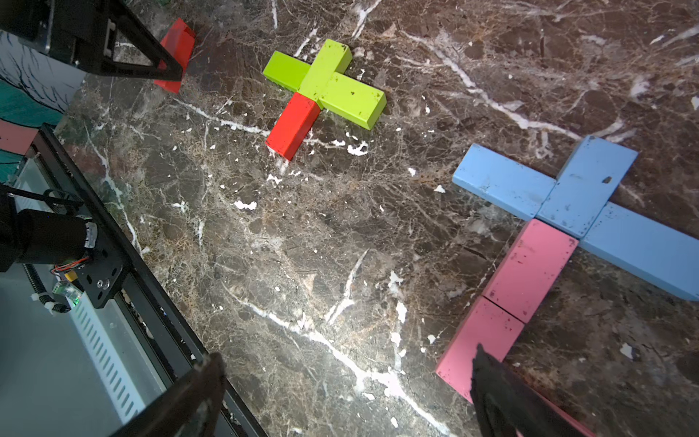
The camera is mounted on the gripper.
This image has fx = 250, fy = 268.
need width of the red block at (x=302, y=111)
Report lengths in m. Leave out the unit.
0.033
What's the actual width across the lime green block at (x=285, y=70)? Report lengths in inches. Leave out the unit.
1.2
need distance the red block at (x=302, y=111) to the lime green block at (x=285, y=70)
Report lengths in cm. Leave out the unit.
5.8
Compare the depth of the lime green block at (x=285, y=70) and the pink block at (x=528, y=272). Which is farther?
lime green block
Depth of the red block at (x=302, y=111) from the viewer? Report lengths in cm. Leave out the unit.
25.0
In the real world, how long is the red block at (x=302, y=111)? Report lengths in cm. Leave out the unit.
6.0
